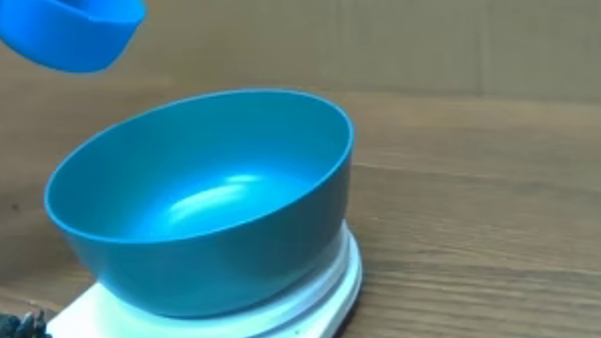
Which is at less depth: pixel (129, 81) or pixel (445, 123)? pixel (445, 123)
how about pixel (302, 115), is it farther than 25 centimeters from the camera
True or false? true
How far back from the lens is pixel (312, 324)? 35 centimeters
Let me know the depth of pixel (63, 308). 44 centimeters
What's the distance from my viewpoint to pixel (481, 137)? 55 centimeters
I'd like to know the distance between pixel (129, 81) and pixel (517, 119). 47 centimeters
